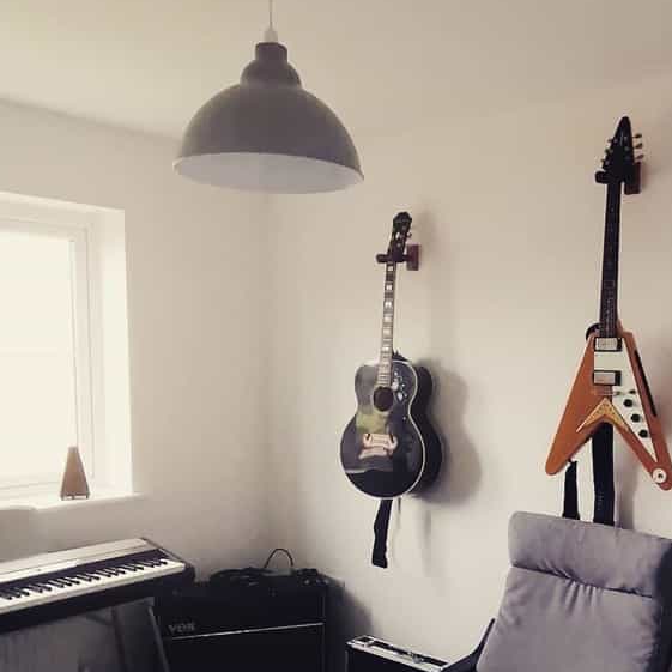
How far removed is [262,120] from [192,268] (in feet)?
6.64

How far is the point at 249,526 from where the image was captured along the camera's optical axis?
3731 millimetres

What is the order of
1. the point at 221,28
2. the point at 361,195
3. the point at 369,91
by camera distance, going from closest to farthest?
the point at 221,28 < the point at 369,91 < the point at 361,195

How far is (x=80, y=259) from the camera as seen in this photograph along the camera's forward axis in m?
3.54

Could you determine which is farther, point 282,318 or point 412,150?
point 282,318

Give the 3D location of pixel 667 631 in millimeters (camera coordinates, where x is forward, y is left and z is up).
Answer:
(2133, -958, -851)

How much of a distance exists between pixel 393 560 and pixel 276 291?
54.3 inches

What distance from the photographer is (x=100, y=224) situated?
139 inches

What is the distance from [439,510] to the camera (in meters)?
3.03

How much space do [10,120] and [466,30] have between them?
1.75 meters

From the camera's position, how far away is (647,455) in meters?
2.31

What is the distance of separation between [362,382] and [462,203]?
80cm

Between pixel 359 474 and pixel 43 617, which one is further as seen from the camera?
pixel 359 474

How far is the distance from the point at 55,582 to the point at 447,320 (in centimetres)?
168

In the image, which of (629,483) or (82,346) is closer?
(629,483)

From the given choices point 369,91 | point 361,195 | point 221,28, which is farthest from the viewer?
point 361,195

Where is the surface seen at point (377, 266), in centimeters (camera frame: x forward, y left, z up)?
(333, -18, 28)

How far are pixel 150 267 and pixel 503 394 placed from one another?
157 centimetres

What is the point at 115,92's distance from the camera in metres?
2.88

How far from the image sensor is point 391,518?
10.5 ft

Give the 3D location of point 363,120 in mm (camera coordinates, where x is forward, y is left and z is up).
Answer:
(3117, -115, 799)

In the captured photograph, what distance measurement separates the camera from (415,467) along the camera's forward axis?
9.77ft

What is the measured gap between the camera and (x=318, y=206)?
3596mm
